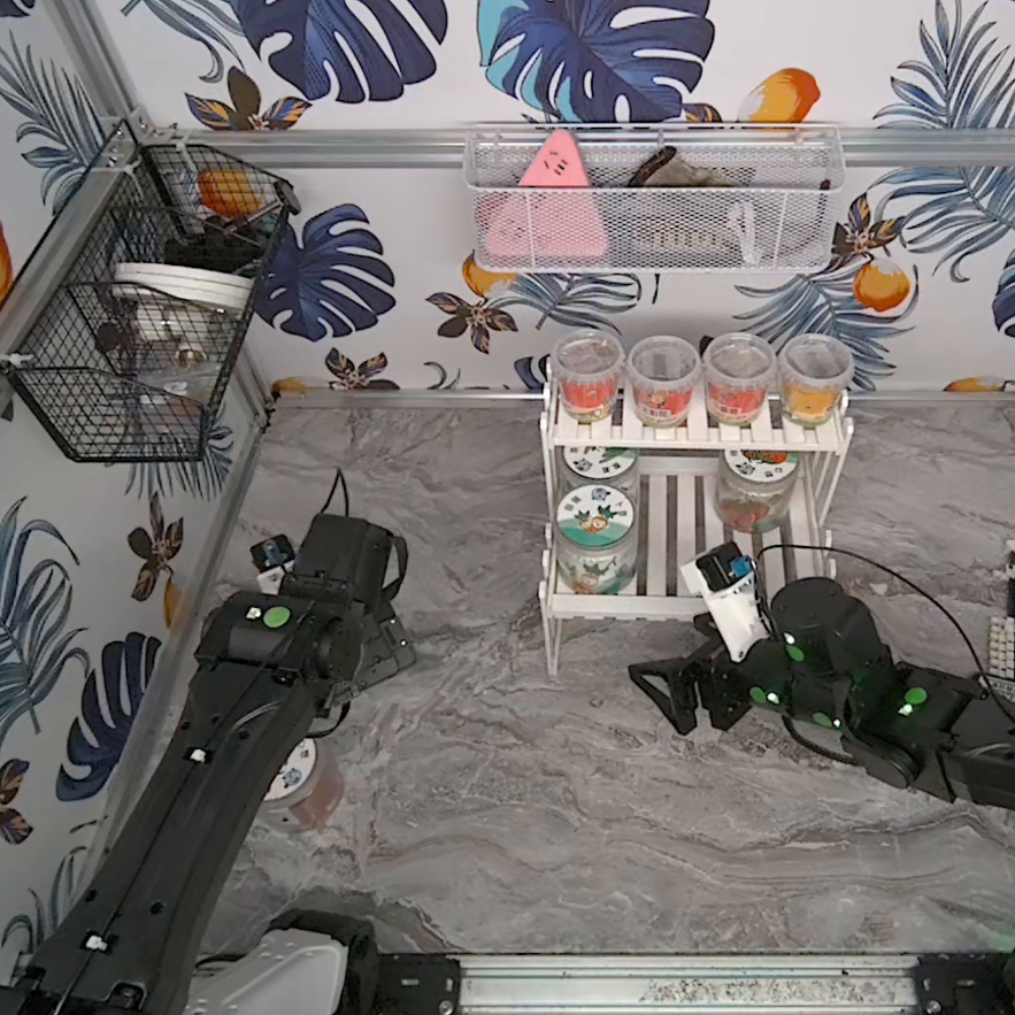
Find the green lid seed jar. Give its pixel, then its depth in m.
(583, 464), 0.880 m
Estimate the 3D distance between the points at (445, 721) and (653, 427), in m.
0.401
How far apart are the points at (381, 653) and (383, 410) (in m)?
0.590
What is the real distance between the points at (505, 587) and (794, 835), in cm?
43.3
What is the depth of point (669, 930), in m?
0.806
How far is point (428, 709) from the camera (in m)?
0.941
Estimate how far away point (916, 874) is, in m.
0.838
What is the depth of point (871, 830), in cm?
86.3
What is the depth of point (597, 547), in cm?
82.9
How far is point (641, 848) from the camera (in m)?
0.853
